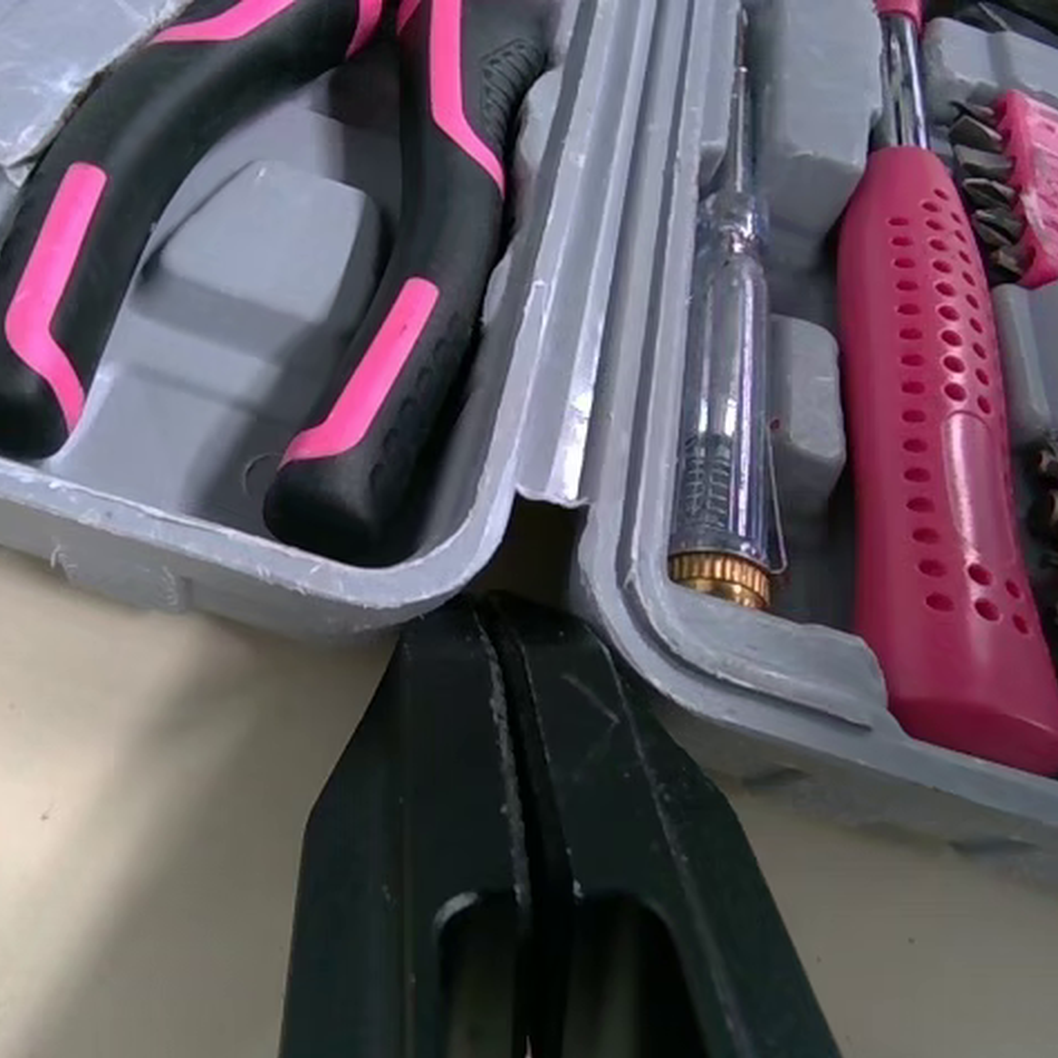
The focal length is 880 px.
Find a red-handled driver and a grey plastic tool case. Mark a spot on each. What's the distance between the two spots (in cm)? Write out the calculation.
Red-handled driver: at (947, 619), depth ~ 9.2 cm
Grey plastic tool case: at (143, 512), depth ~ 7.7 cm
Difference across the image ~ 8.1 cm
Depth difference = 9.2 - 7.7 = 1.5 cm
Straight-line distance = sqrt(difference across the image**2 + depth difference**2) = sqrt(8.1**2 + 1.5**2) = 8.2 cm
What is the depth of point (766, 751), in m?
0.083
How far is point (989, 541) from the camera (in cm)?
9.8
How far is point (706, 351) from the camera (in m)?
0.107
